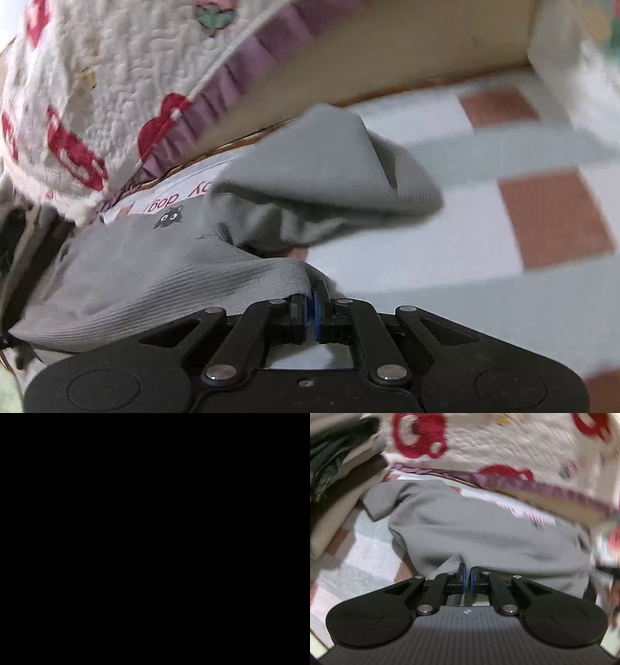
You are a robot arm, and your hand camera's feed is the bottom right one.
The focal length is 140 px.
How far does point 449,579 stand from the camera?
0.325 ft

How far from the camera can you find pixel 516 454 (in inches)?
15.12

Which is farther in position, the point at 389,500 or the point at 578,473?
the point at 578,473

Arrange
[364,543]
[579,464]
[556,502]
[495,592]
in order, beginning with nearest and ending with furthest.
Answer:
1. [495,592]
2. [364,543]
3. [579,464]
4. [556,502]

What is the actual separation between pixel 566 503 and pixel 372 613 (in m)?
0.61

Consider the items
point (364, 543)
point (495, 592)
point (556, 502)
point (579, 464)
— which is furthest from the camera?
point (556, 502)

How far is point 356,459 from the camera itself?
198 mm

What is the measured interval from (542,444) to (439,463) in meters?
0.34

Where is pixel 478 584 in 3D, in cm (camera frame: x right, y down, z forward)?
(0.9, 3.6, 9.5)

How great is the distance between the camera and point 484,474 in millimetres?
443

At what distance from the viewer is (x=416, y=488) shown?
0.29 metres

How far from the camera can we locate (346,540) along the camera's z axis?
223 millimetres

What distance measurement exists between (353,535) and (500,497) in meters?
0.46

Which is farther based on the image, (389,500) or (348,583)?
(389,500)

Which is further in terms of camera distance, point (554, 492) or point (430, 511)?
point (554, 492)

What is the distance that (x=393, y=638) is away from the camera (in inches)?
1.48

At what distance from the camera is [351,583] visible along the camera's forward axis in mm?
172

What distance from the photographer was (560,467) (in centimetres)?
37.5

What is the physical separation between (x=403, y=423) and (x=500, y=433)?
31.6 centimetres

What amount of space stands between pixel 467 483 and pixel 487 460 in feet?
0.35

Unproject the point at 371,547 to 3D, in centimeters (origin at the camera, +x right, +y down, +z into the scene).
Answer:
(-18.0, 3.0, 23.4)

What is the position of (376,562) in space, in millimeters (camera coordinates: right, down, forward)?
(-158, 53, 218)

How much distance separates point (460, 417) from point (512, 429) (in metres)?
0.16
